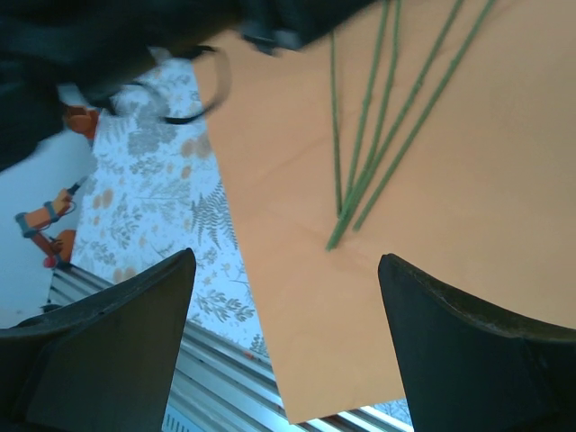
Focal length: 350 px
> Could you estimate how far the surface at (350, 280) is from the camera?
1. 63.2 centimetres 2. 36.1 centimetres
2.
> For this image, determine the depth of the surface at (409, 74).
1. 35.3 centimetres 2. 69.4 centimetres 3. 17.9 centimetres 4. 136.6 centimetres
1.
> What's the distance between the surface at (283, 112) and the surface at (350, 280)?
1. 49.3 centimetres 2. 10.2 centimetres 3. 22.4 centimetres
3.
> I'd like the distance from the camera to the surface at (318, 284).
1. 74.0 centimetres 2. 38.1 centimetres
2.
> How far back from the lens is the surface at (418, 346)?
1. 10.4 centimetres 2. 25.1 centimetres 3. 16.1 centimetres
1.
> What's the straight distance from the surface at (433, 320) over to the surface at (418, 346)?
1.5 centimetres
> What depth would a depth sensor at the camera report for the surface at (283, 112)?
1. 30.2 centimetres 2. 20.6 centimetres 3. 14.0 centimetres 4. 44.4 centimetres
4.
